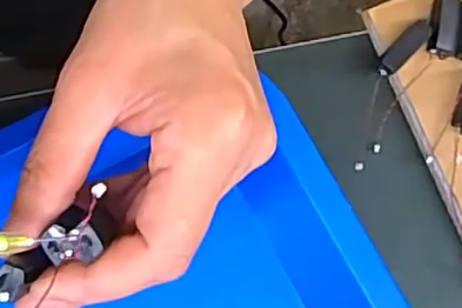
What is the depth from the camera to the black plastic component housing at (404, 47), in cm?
31.1
